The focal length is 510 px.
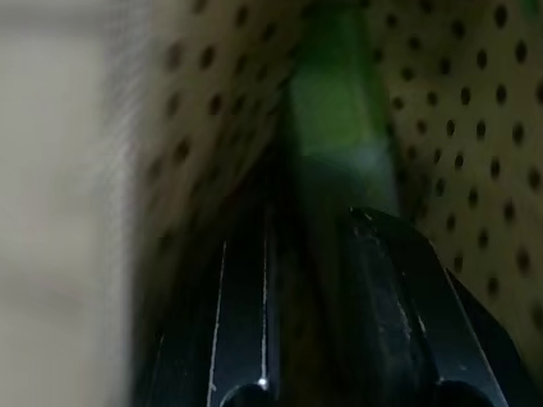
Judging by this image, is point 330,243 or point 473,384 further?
point 330,243

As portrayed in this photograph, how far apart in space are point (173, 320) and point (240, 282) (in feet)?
0.034

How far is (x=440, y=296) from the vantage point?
67mm

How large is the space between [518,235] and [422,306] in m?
0.027

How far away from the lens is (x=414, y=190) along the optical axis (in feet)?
0.345

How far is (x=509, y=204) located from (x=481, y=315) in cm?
2.7

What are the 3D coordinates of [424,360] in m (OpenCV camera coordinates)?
(0.018, 0.019, 0.062)

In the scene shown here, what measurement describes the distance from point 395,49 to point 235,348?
73 millimetres

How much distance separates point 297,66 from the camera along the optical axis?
0.312ft

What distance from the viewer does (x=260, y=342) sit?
6.3 centimetres

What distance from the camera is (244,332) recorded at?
64mm

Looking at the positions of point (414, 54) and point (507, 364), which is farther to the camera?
point (414, 54)

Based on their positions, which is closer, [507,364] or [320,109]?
[507,364]

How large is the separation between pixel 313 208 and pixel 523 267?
36 mm

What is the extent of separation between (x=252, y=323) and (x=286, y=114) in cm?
4.6

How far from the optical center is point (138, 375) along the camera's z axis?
6.9 cm

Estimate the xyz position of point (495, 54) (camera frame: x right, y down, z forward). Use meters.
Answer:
(0.040, -0.027, 0.090)

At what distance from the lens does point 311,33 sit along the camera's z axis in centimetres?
9.3

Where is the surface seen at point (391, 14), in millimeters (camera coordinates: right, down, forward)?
(24, -39, 101)

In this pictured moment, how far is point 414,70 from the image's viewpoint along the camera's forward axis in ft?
0.351

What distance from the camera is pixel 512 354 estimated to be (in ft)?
0.204
